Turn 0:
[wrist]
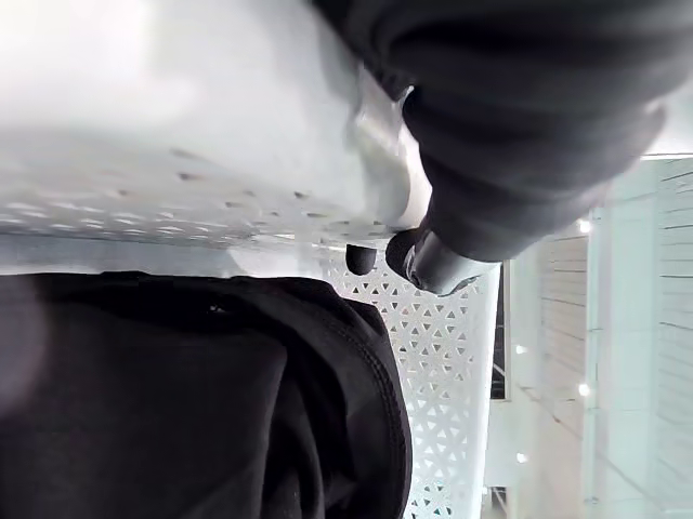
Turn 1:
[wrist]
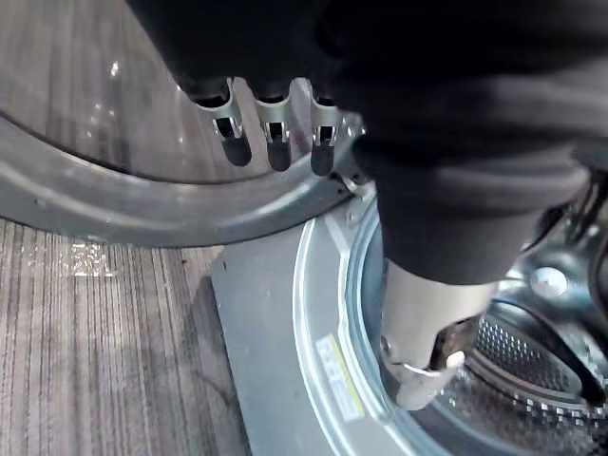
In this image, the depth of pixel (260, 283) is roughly forty centimetres.
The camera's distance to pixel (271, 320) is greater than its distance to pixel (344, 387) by eight centimetres.
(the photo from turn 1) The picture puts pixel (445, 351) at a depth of eight centimetres.
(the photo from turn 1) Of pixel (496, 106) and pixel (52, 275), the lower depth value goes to pixel (496, 106).
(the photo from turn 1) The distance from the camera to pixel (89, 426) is thirty-five centimetres.
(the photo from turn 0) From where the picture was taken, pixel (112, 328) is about nine centimetres away.
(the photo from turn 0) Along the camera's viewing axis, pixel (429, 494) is twenty-three centimetres out.
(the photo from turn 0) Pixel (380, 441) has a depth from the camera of thirteen centimetres.
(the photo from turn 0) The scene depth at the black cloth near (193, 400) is eight centimetres.
